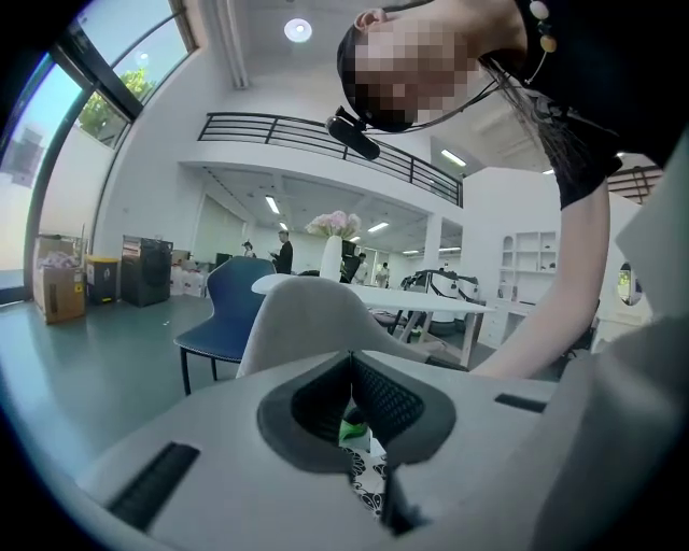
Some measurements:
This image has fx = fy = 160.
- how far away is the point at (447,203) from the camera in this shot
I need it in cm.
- About 309.2 cm
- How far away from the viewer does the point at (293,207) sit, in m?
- About 4.316 m
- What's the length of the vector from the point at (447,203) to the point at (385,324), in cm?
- About 322.3 cm
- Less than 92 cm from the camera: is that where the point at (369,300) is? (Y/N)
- Y
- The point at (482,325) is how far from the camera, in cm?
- About 203.9 cm
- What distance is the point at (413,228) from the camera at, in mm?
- About 4596 mm
